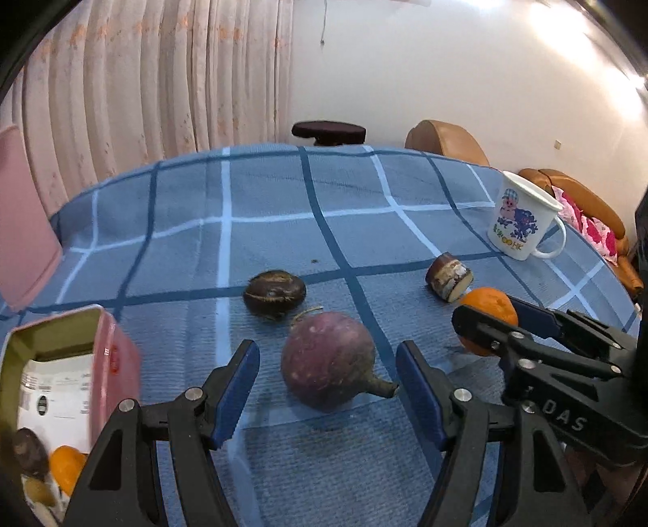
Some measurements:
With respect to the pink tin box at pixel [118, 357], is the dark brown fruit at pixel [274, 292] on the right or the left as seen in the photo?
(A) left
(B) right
(B)
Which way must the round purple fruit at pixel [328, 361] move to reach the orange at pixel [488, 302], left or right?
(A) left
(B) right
(B)
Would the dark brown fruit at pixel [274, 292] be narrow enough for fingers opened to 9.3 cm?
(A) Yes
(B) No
(A)
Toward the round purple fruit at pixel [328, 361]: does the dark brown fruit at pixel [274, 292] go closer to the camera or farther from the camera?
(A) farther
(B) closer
(B)
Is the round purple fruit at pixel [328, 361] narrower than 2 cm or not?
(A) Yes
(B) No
(B)
